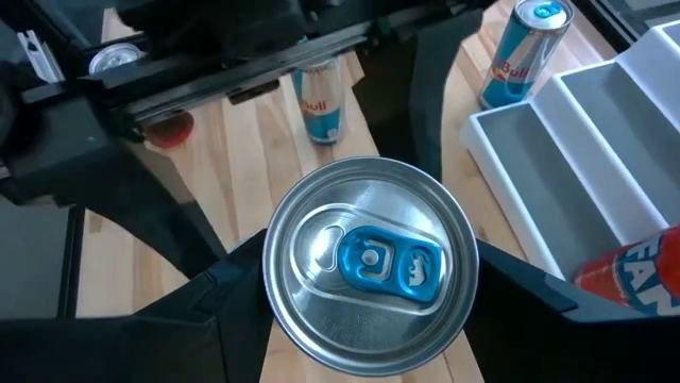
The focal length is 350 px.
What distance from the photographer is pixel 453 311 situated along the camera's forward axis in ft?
0.26

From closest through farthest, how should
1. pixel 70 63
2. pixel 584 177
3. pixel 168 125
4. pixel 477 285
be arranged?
pixel 477 285
pixel 584 177
pixel 168 125
pixel 70 63

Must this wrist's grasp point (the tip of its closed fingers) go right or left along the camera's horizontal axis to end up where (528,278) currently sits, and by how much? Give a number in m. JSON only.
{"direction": "right", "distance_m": 0.030}

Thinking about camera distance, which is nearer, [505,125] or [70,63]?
[505,125]

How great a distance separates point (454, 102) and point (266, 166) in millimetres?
254

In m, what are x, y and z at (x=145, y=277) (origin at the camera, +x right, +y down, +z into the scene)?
(-0.215, 0.097, 0.382)

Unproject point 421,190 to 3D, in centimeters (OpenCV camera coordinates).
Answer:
(2.2, 0.0, 9.1)

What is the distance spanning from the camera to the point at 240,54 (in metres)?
0.10

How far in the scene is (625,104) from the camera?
1.102ft

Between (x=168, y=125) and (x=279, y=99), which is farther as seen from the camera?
(x=279, y=99)

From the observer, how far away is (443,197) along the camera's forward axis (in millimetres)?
89

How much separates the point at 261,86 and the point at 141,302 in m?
0.35

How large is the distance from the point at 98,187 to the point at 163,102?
0.03m

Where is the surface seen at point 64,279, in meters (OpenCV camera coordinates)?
(-0.310, 0.101, 0.388)

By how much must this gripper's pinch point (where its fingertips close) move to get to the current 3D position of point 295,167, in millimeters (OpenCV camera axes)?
(-63, -46, 317)

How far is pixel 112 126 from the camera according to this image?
9.3 cm

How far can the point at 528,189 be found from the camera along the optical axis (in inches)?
13.67

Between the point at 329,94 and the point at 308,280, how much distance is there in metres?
0.30

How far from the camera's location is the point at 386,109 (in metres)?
0.13

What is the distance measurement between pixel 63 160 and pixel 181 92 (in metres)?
0.04

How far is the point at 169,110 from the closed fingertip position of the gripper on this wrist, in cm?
7.8

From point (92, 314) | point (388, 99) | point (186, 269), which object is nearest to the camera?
point (186, 269)

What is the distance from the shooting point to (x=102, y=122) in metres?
0.09

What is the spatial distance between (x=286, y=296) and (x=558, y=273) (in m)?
0.31

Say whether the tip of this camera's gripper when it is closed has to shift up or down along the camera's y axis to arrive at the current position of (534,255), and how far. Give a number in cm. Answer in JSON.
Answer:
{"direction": "down", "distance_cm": 4.5}

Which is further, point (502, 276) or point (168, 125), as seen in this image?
point (168, 125)

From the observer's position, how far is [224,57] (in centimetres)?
10.4
